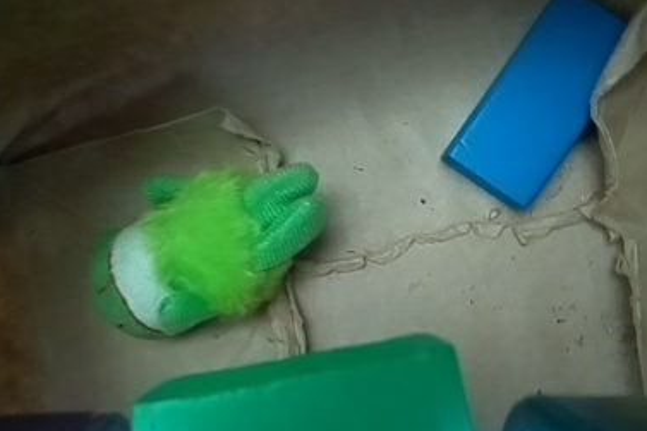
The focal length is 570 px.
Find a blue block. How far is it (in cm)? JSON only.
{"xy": [539, 95], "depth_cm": 17.9}
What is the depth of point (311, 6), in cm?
18.5
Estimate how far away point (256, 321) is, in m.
0.195
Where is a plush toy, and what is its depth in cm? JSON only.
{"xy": [208, 253], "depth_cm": 16.5}
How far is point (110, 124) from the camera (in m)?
0.198
